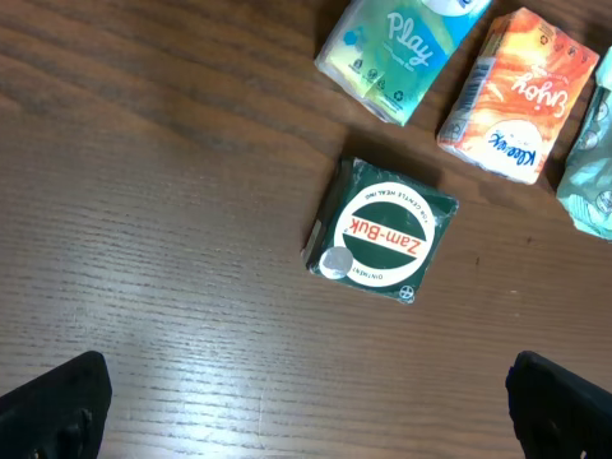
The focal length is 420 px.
Is the orange pack at [533, 69] on the gripper's line, within 5.1 cm?
Answer: No
What's the along-axis gap between the gripper tips and the green pack at [385, 216]?
Answer: In the pointing direction, the distance still to close between the jaws and the green pack at [385, 216] is 11.7 cm.
The green pack at [385, 216], left of the hand or right of it?
Answer: The lateral correction needed for the green pack at [385, 216] is to the right.
